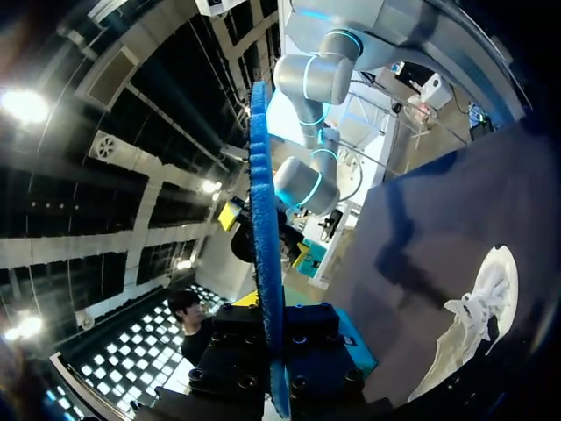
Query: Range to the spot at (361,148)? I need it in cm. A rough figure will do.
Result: In camera coordinates, the spot at (361,148) has a depth of 372 cm.
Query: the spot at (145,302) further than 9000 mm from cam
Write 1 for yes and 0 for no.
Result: 0
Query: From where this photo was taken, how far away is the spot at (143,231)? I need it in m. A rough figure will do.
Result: Looking through the camera, the spot at (143,231) is about 4.62 m away.
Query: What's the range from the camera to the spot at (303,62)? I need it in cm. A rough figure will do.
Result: From the viewpoint of this photo, the spot at (303,62) is 32 cm away.
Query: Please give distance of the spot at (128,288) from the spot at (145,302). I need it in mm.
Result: The distance separating the spot at (128,288) and the spot at (145,302) is roughly 1233 mm.
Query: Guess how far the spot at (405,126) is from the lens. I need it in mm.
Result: The spot at (405,126) has a depth from the camera of 2109 mm.
